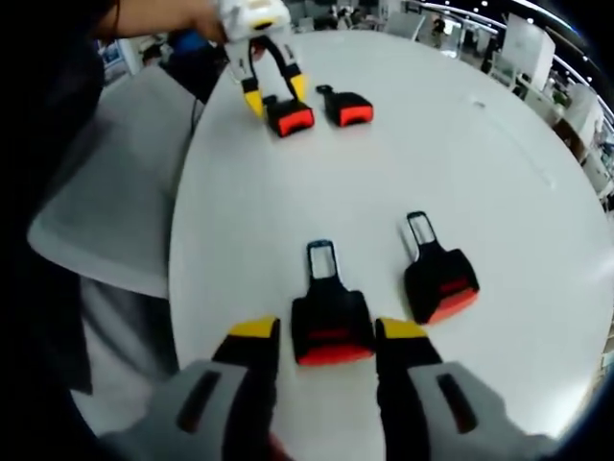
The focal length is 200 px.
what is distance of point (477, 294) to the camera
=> about 10.2 cm
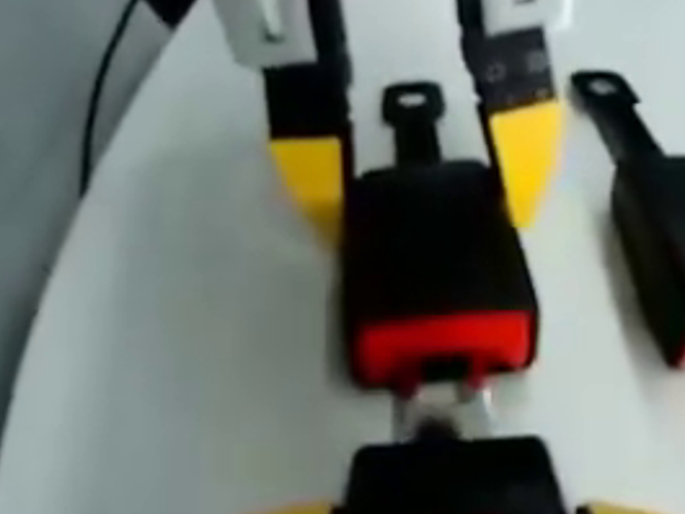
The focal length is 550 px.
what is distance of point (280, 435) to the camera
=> about 14.8 cm
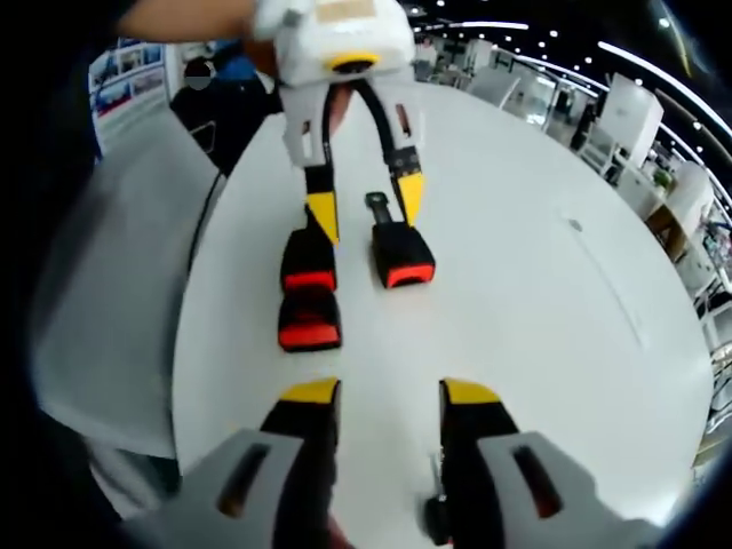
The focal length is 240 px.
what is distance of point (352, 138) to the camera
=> about 45.4 cm
